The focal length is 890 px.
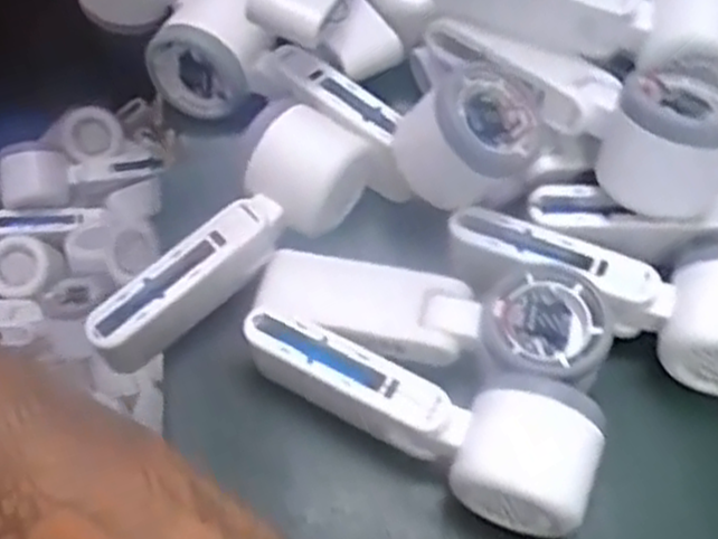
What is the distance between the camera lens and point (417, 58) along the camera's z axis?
1.647ft

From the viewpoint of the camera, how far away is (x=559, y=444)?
0.376 m

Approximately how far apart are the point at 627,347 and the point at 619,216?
2.53 inches

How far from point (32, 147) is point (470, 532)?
537 mm

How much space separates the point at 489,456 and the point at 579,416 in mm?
43

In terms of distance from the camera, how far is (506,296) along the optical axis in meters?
0.403

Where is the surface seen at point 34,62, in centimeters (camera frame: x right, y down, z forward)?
(-28.6, -18.3, 78.4)

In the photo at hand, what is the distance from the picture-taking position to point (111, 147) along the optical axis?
793 millimetres

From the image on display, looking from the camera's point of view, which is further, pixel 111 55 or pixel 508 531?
pixel 111 55

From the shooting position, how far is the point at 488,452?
37.7 cm

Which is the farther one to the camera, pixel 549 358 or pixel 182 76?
pixel 182 76

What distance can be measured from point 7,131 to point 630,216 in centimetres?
59.6

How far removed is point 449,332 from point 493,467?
0.069 meters

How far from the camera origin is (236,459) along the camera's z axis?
0.442 m

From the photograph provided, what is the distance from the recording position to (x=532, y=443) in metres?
0.376

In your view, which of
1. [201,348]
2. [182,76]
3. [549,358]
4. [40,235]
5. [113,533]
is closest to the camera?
[113,533]

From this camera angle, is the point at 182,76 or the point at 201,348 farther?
the point at 182,76

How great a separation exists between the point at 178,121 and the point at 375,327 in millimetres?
175

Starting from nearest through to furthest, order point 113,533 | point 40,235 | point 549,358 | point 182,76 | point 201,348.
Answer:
point 113,533, point 549,358, point 201,348, point 182,76, point 40,235

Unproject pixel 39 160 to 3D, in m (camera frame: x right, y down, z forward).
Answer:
(-0.272, -0.093, 0.757)

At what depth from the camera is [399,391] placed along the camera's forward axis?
1.282ft

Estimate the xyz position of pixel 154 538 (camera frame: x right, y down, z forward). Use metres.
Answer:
(-0.068, 0.090, 0.297)

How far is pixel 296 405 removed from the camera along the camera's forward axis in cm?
43.1
